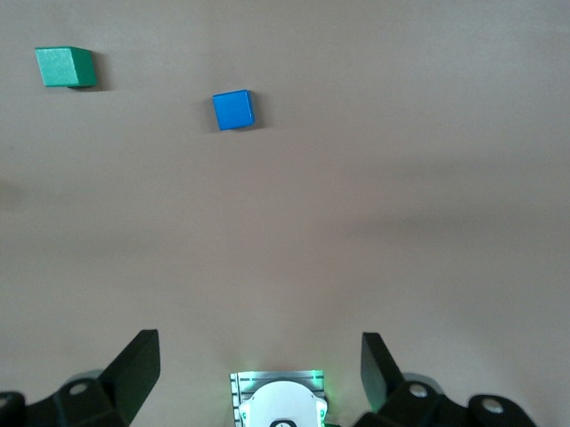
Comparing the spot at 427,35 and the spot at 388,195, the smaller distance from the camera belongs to the spot at 427,35.
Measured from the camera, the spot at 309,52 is 51 centimeters away.
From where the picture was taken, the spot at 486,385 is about 74 centimeters away.
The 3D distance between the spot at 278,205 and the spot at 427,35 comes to 35 centimeters.
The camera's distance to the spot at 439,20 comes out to 50 centimeters.
